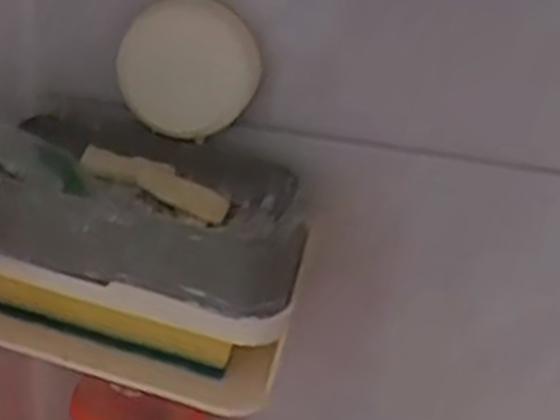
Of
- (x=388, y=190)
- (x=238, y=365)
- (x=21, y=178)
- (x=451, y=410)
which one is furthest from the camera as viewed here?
(x=451, y=410)

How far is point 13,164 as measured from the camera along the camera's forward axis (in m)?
0.358

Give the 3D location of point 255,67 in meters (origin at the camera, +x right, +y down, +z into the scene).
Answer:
(-0.010, -0.057, 0.402)

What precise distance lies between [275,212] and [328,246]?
1.46 inches

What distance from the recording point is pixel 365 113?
0.419 metres

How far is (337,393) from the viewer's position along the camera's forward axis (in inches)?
18.85

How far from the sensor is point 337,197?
1.428ft

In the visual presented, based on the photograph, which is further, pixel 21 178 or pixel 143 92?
pixel 143 92

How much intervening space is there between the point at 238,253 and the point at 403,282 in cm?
11.5

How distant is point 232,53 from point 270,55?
0.020 meters

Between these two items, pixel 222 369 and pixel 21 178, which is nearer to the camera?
pixel 21 178

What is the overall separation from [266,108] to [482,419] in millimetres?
178

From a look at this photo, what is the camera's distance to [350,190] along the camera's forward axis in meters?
0.434

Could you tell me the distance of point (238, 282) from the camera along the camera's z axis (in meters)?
0.356

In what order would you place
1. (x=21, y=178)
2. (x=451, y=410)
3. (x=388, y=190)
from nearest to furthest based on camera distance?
(x=21, y=178) < (x=388, y=190) < (x=451, y=410)

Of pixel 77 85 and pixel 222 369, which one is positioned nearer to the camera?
pixel 222 369

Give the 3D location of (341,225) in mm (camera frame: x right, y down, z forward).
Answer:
(26, 7, 439)

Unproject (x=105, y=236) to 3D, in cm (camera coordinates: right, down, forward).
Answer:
(-6.2, 0.9, 35.5)

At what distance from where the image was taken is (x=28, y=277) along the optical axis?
366mm

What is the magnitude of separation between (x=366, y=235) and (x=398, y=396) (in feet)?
0.277

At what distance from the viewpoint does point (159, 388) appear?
1.269 feet

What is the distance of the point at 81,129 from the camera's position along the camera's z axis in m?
0.424

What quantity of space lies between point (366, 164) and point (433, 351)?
9.3cm
